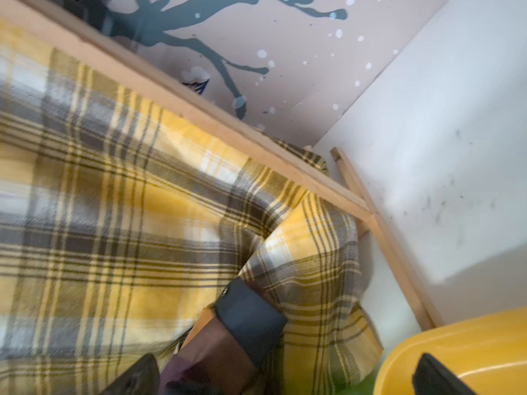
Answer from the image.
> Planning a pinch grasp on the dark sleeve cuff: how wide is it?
roughly 4.9 cm
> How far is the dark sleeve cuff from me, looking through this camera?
roughly 26.9 cm
